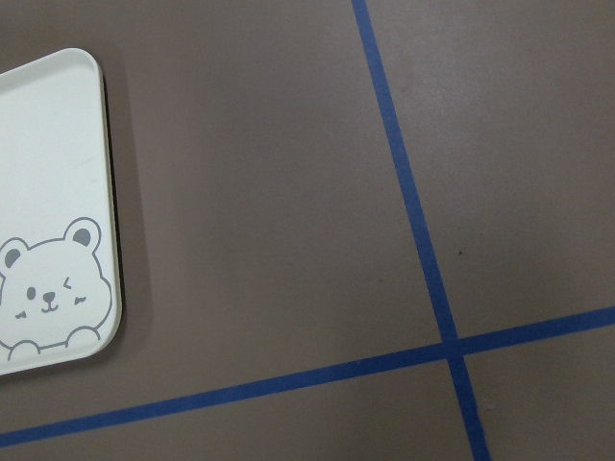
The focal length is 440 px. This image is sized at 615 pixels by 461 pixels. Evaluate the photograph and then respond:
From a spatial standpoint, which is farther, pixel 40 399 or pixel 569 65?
pixel 40 399

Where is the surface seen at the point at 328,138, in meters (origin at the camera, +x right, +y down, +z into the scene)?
(0.014, -0.067, 0.329)

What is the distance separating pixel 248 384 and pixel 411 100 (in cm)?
23.1

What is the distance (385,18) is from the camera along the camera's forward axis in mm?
338

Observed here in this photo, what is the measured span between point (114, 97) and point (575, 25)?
0.362m

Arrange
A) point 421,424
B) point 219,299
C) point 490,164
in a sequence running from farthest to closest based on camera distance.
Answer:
point 219,299 > point 490,164 > point 421,424

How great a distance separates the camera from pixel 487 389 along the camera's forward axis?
27.0 centimetres

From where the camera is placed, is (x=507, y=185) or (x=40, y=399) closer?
(x=507, y=185)

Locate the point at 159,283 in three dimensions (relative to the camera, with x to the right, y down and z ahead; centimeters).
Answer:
(-11.4, 4.2, 33.9)

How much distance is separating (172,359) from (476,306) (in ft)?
0.705

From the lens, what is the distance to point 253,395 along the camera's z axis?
11.99 inches

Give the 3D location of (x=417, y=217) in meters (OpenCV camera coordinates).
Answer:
(0.074, -0.008, 0.301)

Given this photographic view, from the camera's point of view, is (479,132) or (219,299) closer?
(479,132)

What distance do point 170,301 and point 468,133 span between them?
247 millimetres

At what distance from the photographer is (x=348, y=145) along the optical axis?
1.064 feet

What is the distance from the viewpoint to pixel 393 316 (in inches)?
11.50

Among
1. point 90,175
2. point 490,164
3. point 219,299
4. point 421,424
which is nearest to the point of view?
point 421,424

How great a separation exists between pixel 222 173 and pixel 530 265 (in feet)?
0.744

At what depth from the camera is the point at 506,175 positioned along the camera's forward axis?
0.292 metres

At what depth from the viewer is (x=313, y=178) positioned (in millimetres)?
326

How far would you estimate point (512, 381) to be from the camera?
0.267 meters

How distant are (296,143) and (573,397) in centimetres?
24.3

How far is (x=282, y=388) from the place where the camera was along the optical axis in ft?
0.986
